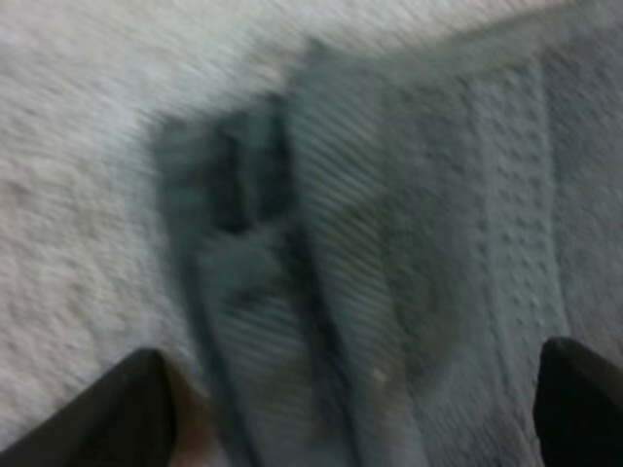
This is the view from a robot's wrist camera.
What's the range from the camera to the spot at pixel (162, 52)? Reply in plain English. The picture puts the spot at pixel (162, 52) at a depth of 12.5cm.
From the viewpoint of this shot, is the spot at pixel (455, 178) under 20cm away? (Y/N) Y
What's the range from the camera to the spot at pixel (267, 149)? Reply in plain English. The spot at pixel (267, 149) sits 11.3cm from the camera.
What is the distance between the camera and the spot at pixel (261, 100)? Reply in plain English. Seen from the camera, the spot at pixel (261, 100) lies at a depth of 11.5cm.
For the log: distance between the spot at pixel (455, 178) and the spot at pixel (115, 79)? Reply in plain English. A straight line from the spot at pixel (455, 178) to the spot at pixel (115, 79) would be 7.4cm long.
